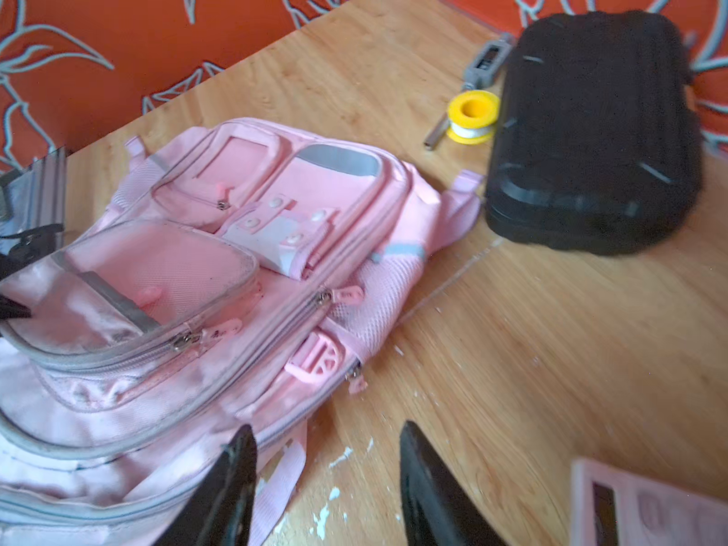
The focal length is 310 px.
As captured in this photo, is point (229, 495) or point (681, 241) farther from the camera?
point (681, 241)

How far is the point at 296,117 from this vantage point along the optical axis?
1.484 feet

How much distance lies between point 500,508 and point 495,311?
0.455 ft

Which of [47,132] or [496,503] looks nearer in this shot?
[496,503]

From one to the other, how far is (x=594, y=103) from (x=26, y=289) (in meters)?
0.469

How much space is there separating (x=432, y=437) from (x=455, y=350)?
6.9 centimetres

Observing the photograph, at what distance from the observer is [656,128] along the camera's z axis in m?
0.273

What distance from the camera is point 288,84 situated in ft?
1.617

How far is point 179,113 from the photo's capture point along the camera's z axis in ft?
1.662

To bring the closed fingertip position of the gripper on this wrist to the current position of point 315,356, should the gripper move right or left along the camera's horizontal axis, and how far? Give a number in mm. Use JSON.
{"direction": "left", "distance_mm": 23}

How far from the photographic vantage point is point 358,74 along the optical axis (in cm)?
47.5

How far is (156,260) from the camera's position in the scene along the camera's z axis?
22.3cm

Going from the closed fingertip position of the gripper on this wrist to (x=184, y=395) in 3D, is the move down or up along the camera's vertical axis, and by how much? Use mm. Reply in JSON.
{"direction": "down", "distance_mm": 22}

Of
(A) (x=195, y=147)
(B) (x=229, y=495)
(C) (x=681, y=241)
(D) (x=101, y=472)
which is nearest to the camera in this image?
(B) (x=229, y=495)

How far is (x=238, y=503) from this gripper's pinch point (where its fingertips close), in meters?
0.028

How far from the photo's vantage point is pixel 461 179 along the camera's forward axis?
352mm

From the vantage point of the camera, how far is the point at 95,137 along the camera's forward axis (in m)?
0.541

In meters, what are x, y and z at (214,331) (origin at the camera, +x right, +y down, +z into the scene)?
(-0.100, 0.036, 0.196)

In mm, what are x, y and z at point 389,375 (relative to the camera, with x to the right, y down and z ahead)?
(20, 85, 280)

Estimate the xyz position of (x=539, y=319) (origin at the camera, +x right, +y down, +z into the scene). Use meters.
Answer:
(0.149, 0.037, 0.287)

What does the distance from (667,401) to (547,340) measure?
0.078 m

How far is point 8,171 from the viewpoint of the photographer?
1.640 feet

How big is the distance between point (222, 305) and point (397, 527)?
198 mm

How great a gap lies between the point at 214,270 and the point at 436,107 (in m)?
0.354

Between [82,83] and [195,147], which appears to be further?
[82,83]

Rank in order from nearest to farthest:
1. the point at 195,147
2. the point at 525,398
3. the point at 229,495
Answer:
the point at 229,495
the point at 525,398
the point at 195,147

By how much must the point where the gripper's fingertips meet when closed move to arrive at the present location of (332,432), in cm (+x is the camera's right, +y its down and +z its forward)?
(-1.6, 8.0, 17.1)
